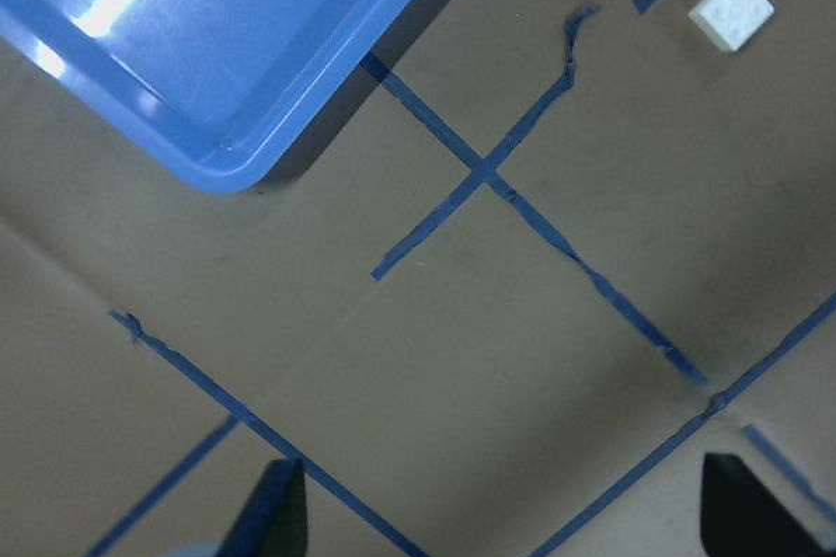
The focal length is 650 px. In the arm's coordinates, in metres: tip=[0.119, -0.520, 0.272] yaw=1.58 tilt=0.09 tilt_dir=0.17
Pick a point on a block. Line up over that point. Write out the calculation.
Block: at (734, 9)
Where the gripper would land: (464, 248)
Offset right in the image: about 0.157 m
Offset up in the image: about 0.146 m
Image right, in the arm's axes = (cos(yaw), sin(yaw)) = (cos(1.58), sin(1.58)) = (-0.009, 1.000)
Image up, in the arm's axes = (-sin(yaw), cos(yaw)) = (-1.000, -0.009)
Move = offset right * image right + offset up * image up = 0.157 * (-0.009, 1.000) + 0.146 * (-1.000, -0.009) = (-0.147, 0.156) m
New position = tip + move = (0.119, -0.520) + (-0.147, 0.156) = (-0.028, -0.364) m
Length of the move = sqrt((-0.147)^2 + 0.156^2) = 0.214 m
Lined up before moving (within 0.02 m)? 0.214 >= 0.02, so no
